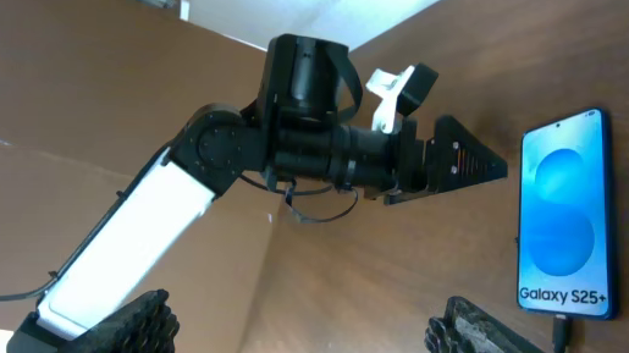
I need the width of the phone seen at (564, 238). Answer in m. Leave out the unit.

0.072

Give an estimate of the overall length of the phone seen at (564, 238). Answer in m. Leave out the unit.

0.154

